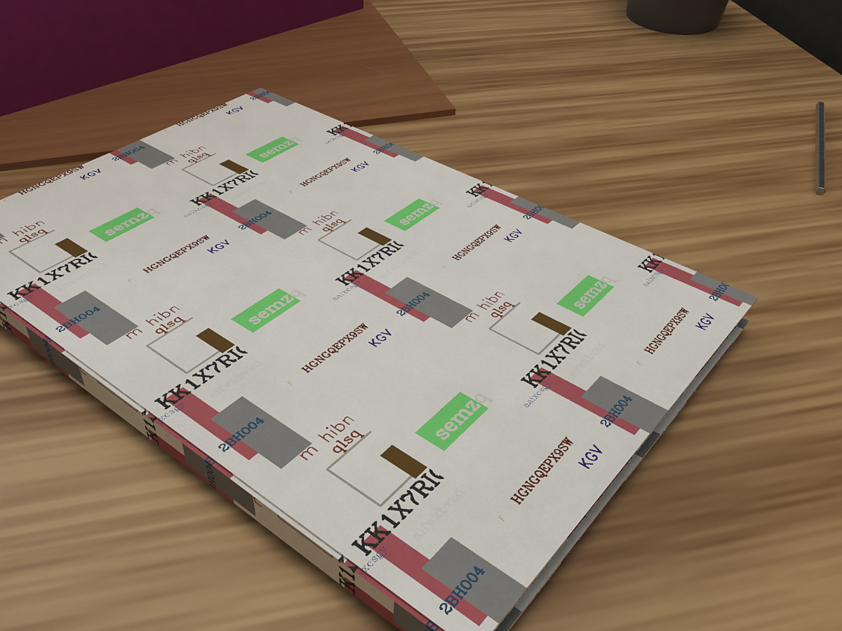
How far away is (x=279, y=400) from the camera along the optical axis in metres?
0.214

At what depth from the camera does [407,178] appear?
300 millimetres

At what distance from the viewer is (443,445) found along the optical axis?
8.03 inches

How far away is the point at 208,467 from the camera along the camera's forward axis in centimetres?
20.0

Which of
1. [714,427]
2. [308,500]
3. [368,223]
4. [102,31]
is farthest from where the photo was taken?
[102,31]

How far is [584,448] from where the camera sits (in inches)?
8.07

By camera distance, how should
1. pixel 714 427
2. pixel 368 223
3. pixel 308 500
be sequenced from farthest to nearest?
pixel 368 223, pixel 714 427, pixel 308 500

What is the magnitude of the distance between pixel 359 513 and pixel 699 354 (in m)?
0.106

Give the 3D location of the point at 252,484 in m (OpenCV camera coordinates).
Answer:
(-0.039, 0.039, 0.193)

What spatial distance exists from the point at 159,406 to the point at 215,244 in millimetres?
71

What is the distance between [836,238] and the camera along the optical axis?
30.3 centimetres

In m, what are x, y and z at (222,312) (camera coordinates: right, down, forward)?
(-0.056, -0.001, 0.240)

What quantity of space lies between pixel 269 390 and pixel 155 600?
0.057m

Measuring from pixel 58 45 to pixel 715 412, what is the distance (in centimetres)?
29.3

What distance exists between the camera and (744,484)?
215mm

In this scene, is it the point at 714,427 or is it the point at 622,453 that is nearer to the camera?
the point at 622,453

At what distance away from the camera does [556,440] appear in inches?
8.13

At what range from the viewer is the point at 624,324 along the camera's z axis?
0.242 m

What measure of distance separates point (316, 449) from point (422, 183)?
12.7 cm

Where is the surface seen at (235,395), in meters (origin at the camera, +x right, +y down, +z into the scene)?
(-0.047, 0.020, 0.214)

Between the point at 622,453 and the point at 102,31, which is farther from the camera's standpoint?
the point at 102,31

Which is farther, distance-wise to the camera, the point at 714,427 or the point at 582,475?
the point at 714,427

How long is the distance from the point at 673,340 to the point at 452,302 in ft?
0.208
